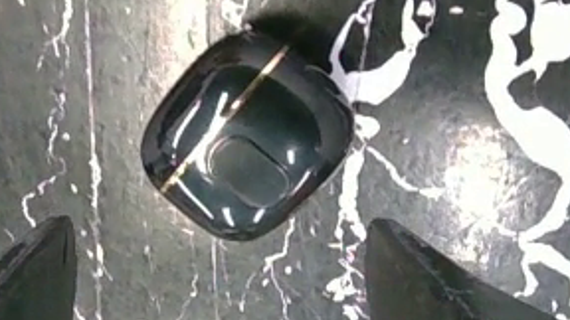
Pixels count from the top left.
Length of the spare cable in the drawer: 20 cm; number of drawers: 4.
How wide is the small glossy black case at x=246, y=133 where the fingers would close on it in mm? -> 52 mm.
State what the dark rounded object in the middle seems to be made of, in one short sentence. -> It seems to be made of glossy plastic or glazed ceramic.
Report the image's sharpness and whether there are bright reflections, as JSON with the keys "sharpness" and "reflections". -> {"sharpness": "slightly soft", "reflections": true}
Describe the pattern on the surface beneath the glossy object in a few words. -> White marble-like veins on dark green-grey
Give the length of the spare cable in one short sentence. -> The spare cable is 20 cm long.
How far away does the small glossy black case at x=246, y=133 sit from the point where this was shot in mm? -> 185 mm.
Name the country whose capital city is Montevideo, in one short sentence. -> Montevideo is the capital of Uruguay.
